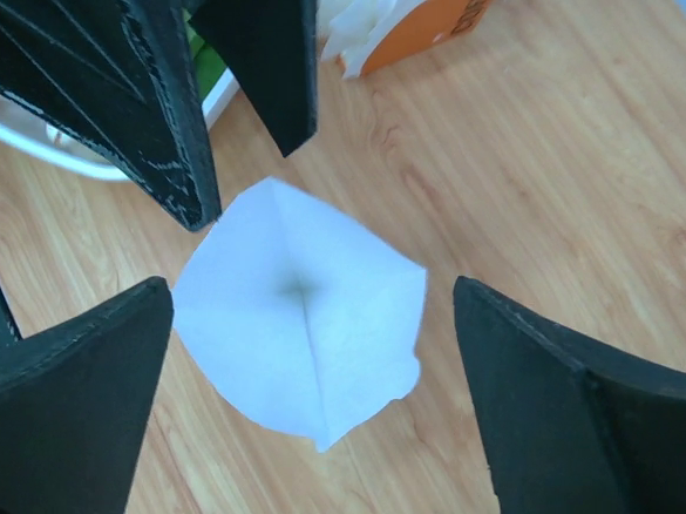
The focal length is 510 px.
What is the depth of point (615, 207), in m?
0.462
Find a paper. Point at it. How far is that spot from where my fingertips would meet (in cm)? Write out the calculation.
Where the fingertips would meet: at (294, 290), depth ≈ 14.9 cm
Paper: at (297, 293), depth ≈ 26.7 cm
Ahead = object depth − fingertip depth = 26.7 − 14.9 = 11.8 cm
Right of the fingertips ≈ -0.3 cm
Down from the fingertips ≈ 1.6 cm
Total distance = √(ahead² + right² + down²) = √(11.8² + (-0.3)² + 1.6²) = 11.9 cm
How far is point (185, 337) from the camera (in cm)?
21.5
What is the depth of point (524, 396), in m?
0.098
